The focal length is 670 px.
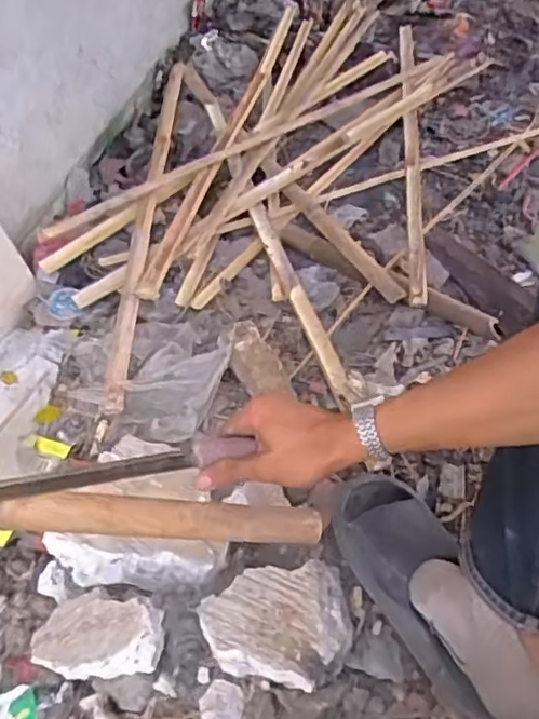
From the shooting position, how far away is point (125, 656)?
2.542 ft

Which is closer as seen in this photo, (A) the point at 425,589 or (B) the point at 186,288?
(A) the point at 425,589

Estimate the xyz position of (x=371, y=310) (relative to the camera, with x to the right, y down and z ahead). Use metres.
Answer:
(0.161, -0.080, 1.041)

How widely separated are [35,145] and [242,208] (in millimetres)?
396

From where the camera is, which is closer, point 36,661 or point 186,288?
point 36,661

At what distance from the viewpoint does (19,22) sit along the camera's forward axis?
1.131m

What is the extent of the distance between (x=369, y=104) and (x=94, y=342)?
0.736 meters

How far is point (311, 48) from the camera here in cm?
155.7

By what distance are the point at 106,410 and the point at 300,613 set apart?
0.413m

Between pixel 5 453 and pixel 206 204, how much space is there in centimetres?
56.8

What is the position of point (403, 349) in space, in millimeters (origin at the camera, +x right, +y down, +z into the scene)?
(193, -17, 954)

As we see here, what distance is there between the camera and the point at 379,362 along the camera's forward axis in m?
0.949

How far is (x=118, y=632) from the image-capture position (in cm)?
79.0

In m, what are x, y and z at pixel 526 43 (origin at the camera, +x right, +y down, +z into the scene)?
(0.576, -0.708, 1.419)

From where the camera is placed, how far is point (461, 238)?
3.609ft

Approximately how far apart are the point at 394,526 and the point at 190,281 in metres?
0.550

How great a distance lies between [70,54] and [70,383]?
0.659 metres

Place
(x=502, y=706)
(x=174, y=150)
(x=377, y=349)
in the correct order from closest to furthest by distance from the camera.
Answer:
(x=502, y=706) < (x=377, y=349) < (x=174, y=150)

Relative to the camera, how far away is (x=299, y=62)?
155.6cm

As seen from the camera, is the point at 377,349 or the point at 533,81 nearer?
the point at 377,349

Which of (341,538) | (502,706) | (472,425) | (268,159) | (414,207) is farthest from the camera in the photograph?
(268,159)

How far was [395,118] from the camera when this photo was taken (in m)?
1.241

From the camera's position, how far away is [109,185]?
1.327 m
